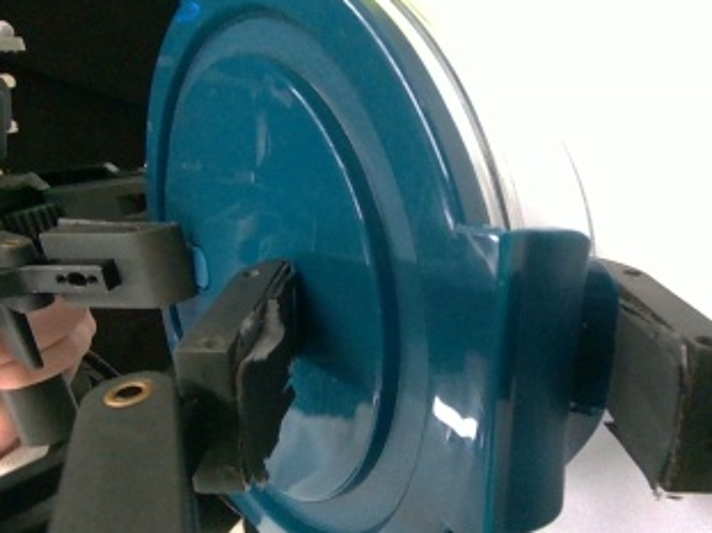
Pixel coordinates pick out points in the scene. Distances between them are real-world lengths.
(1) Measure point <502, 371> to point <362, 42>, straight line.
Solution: 5.3 centimetres
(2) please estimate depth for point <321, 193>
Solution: 8.9 centimetres
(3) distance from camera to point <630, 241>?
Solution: 13.0 centimetres
